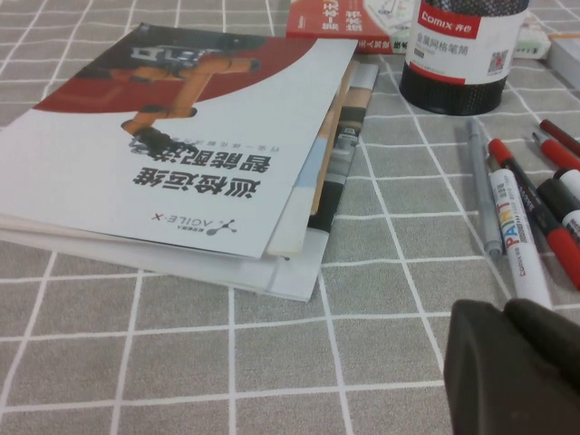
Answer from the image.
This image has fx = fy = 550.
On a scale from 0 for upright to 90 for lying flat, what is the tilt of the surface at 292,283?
85°
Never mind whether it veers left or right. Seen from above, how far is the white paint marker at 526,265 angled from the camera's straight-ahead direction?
6°
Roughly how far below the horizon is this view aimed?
40°
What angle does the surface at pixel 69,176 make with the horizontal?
2°
